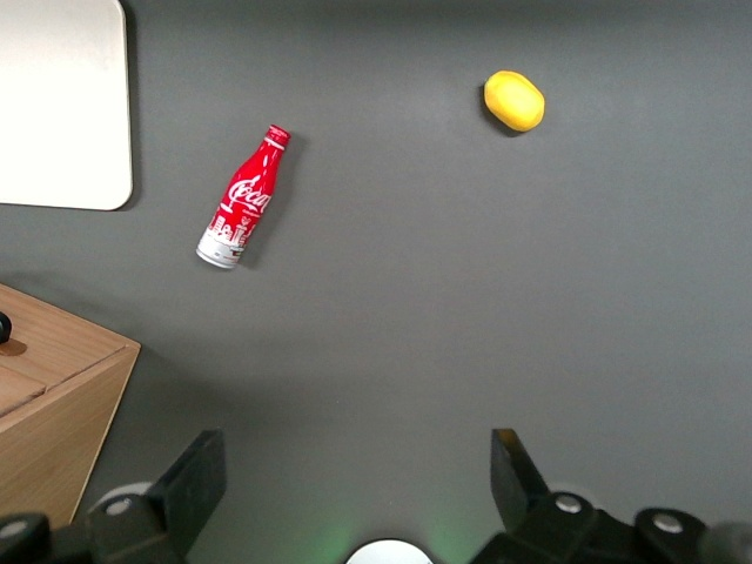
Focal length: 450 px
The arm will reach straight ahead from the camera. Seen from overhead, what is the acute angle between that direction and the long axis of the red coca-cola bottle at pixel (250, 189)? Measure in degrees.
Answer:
33 degrees.
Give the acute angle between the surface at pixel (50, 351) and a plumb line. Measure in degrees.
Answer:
0 degrees.
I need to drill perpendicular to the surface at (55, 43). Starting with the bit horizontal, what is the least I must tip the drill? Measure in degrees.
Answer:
90 degrees.
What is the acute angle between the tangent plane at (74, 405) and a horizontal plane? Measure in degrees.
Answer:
88 degrees.
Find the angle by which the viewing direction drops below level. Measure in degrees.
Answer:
79 degrees.
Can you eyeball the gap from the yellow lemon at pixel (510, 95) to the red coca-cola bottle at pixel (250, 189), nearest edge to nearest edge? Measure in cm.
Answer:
24.1 centimetres.
